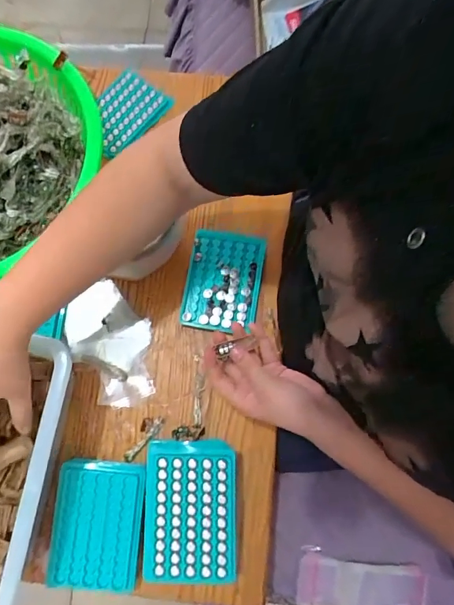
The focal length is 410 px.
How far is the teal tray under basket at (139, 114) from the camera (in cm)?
59.4
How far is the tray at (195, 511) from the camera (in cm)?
45.3
